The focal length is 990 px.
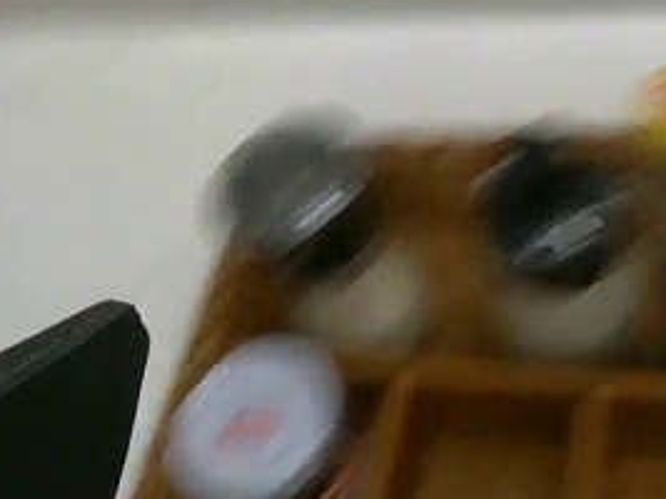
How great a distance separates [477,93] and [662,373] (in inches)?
9.26

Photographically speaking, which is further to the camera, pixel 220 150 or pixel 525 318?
pixel 220 150

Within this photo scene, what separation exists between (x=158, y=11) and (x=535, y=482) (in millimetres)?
461

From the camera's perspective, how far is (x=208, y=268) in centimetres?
57.4

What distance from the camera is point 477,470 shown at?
443 millimetres

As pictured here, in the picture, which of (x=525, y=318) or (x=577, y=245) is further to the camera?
(x=525, y=318)

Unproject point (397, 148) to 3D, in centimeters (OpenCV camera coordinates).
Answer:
(3.3, -5.1, 49.4)

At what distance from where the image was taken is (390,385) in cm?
42.5

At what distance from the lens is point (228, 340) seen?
18.90 inches

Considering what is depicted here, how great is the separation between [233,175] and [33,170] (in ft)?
1.006

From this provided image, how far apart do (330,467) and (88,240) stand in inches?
11.27

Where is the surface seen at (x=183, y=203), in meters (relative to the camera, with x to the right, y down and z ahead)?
(-0.089, -0.029, 0.610)

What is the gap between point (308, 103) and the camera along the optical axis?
2.042ft

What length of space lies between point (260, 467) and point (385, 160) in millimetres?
181

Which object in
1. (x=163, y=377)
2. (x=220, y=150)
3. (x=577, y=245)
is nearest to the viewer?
(x=577, y=245)

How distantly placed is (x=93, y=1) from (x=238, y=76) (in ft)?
0.585

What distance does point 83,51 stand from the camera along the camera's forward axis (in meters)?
0.731

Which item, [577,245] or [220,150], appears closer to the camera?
[577,245]

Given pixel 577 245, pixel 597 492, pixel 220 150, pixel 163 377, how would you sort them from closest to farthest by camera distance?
pixel 577 245 → pixel 597 492 → pixel 163 377 → pixel 220 150

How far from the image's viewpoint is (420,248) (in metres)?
0.521

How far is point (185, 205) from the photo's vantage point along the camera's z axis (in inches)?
23.93

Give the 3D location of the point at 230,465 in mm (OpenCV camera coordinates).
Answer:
(-37, 80, 378)

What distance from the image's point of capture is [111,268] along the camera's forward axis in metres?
0.600
